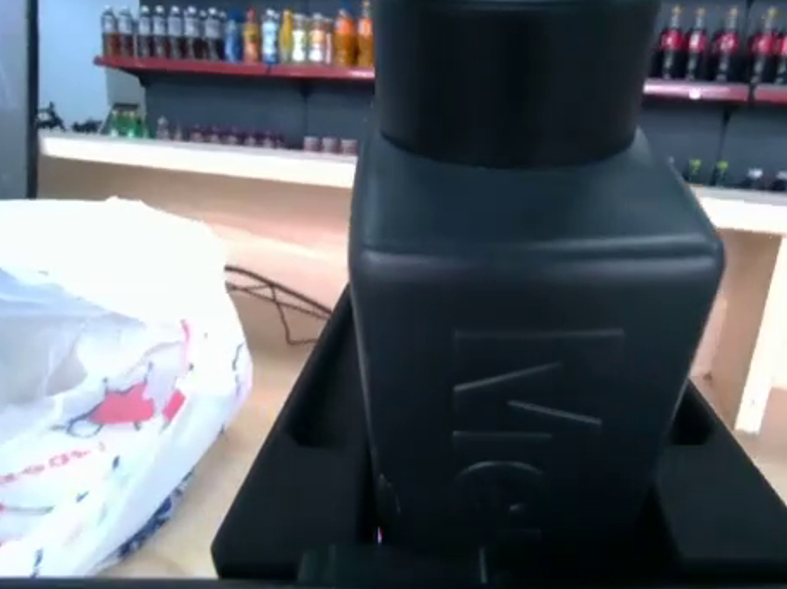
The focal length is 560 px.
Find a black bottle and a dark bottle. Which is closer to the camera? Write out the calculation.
Black bottle: at (528, 346), depth ≈ 5.7 cm
Dark bottle: at (700, 35), depth ≈ 177.0 cm
Depths: 5.7 < 177.0
Closer: black bottle
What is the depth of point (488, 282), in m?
0.05
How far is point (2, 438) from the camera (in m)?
0.37
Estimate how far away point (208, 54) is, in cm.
198.2
